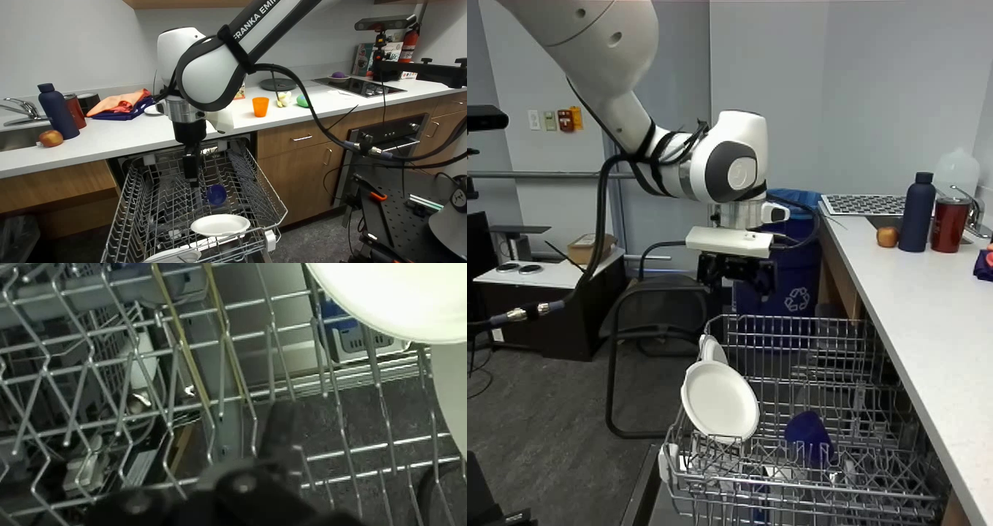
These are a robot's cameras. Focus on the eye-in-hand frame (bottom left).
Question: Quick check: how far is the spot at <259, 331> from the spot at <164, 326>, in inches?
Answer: 2.8 inches.

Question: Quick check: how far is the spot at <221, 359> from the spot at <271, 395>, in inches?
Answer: 1.9 inches.

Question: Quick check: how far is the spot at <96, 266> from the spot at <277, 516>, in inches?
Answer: 14.8 inches.

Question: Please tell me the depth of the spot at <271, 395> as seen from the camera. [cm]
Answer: 48.6 centimetres.

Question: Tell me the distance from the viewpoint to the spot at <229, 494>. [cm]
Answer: 11.5 centimetres.

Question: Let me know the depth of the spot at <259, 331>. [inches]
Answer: 18.7 inches.

